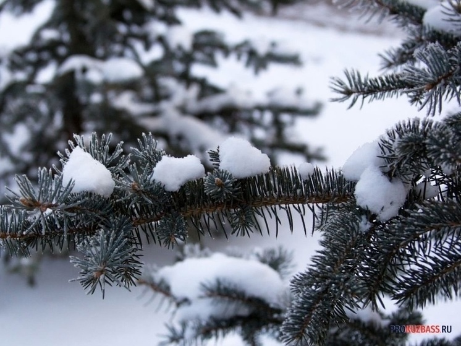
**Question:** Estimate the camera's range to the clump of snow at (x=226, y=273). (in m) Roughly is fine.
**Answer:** Depth: 0.79 metres.

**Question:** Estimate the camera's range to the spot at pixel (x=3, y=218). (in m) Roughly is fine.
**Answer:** Depth: 0.56 metres.

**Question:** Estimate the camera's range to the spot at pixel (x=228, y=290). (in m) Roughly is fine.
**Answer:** Depth: 0.77 metres.

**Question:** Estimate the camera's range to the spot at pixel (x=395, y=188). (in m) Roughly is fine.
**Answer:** Depth: 0.55 metres.

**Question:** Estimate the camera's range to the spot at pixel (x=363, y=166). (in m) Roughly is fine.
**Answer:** Depth: 0.57 metres.

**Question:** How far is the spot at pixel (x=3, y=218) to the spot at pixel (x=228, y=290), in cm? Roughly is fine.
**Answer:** They're about 30 centimetres apart.

